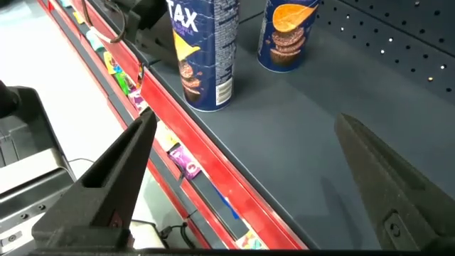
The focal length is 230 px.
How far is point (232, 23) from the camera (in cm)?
20.6
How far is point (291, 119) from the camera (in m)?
0.289
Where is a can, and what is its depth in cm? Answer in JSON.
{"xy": [204, 18], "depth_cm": 18.9}
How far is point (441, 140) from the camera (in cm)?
28.0
